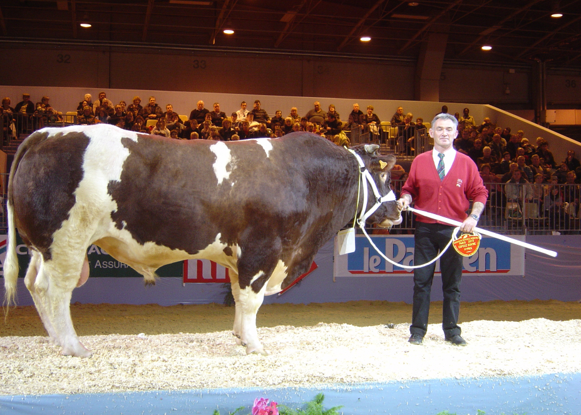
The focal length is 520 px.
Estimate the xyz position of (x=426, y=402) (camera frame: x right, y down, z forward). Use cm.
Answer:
(90, 130, 345)

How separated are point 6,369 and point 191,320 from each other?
3.87 metres

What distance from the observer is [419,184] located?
4706mm

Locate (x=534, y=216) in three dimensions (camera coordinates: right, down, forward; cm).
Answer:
(466, 17, 996)

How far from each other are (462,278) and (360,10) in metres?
15.3

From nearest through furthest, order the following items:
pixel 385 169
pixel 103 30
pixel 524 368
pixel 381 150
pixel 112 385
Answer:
pixel 112 385 < pixel 524 368 < pixel 385 169 < pixel 381 150 < pixel 103 30

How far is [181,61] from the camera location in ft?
68.6

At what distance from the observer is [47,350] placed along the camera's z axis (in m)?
4.06

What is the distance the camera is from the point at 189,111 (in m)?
16.5

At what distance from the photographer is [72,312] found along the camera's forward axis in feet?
25.2

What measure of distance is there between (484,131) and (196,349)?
44.0ft

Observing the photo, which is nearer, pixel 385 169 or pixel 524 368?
pixel 524 368

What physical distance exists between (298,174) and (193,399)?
1.86 m

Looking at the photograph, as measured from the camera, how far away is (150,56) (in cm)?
2069

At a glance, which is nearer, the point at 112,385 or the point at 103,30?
the point at 112,385

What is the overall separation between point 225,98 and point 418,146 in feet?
20.5

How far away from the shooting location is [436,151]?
15.3 feet

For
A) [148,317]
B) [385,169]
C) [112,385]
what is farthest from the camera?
[148,317]

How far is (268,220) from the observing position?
389 centimetres

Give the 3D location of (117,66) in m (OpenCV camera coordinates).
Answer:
(-6.78, -5.52, 20.37)

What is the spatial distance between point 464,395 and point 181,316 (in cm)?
501

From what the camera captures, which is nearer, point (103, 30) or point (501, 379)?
point (501, 379)

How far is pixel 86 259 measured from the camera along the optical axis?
14.1ft
